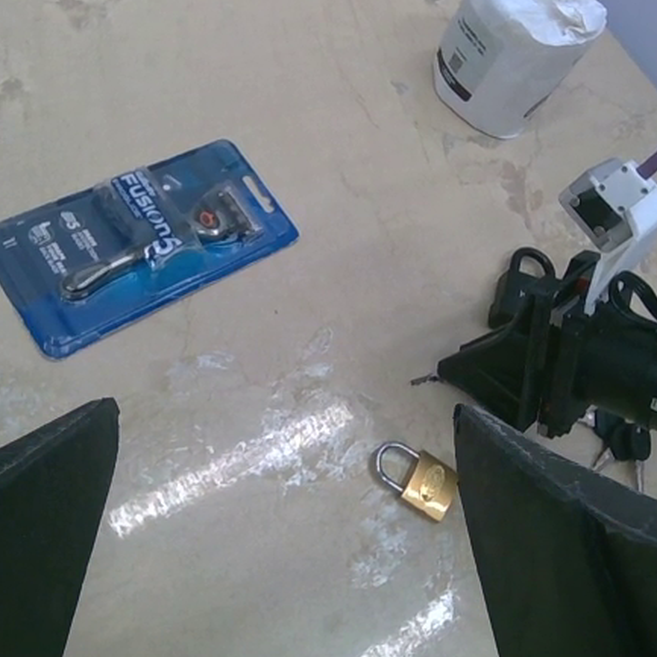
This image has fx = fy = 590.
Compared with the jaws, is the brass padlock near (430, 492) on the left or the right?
That's right.
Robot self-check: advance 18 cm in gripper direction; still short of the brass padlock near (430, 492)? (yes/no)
No
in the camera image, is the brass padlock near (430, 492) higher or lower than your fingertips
In the camera image, the brass padlock near (430, 492) appears lower than the fingertips.
